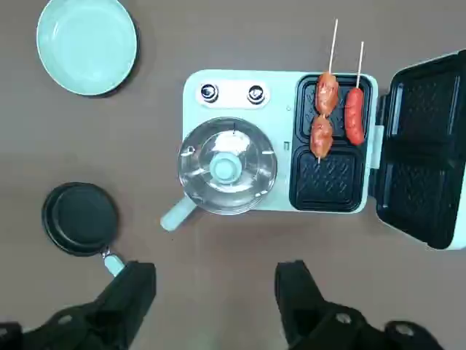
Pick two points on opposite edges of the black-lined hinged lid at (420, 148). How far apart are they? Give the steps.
Real span ≈ 25.8 cm
Opposite edges: (420, 63), (420, 240)
Span in pixels = 240 - 63 = 177 px
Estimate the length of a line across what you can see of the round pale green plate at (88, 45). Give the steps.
Real span ≈ 20.0 cm
Opposite edges: (37, 48), (137, 48)
Span in pixels = 137 - 37 = 100 px
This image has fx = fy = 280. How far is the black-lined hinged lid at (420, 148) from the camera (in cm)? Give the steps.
Distance from the camera = focal length * real span / span in pixels = 280 * 25.8 / 177 = 40.8 cm
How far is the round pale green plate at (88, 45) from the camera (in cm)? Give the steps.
Distance from the camera = focal length * real span / span in pixels = 280 * 20.0 / 100 = 56.0 cm
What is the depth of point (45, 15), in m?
0.54
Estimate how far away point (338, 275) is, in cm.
60.7
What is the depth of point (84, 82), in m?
0.56
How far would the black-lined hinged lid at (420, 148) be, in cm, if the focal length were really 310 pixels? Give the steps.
Distance from the camera = focal length * real span / span in pixels = 310 * 25.8 / 177 = 45.2 cm
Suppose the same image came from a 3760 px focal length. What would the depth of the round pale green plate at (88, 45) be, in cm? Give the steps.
Distance from the camera = focal length * real span / span in pixels = 3760 * 20.0 / 100 = 752.0 cm
